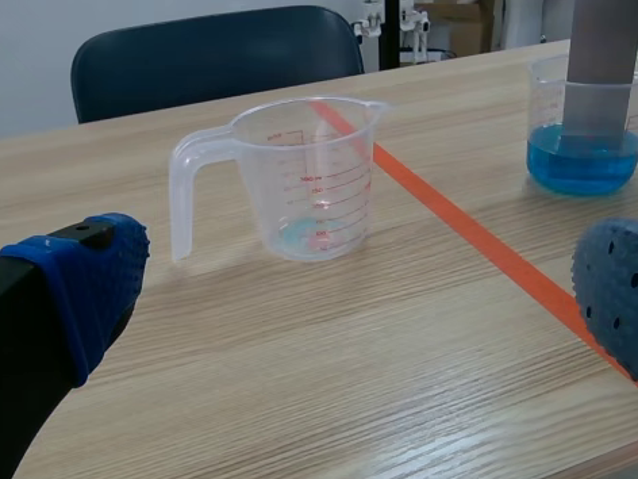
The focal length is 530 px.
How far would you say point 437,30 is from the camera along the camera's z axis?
8.601ft

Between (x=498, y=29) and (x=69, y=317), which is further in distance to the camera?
(x=498, y=29)

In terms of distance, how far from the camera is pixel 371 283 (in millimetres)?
321

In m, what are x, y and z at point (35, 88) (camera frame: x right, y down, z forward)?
(-0.550, -0.293, 1.019)

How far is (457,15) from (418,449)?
268.0 centimetres

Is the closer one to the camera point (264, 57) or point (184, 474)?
point (184, 474)

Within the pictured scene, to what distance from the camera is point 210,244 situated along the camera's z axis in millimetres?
375

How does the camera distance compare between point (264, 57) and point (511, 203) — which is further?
point (264, 57)

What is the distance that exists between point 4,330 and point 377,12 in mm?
2113

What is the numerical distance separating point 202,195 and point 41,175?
0.613 ft

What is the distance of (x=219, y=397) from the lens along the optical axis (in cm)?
25.0

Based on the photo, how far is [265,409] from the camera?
9.56 inches

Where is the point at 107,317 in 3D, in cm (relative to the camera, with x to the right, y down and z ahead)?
(-4.0, 1.5, 9.9)

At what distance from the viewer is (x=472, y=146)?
490mm

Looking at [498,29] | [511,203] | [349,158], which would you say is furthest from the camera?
[498,29]

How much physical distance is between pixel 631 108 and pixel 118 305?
1.205ft

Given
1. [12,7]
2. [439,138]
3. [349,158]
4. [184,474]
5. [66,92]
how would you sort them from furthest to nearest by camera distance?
[66,92]
[12,7]
[439,138]
[349,158]
[184,474]

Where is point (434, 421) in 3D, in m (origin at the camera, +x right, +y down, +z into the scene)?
(0.050, 0.079, 0.230)

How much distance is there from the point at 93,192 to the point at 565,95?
15.06 inches

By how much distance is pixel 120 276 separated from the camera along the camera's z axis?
4.02 inches

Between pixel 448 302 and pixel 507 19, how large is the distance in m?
2.581

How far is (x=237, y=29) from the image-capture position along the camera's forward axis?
826mm

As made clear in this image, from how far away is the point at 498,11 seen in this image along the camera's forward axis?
8.547 feet
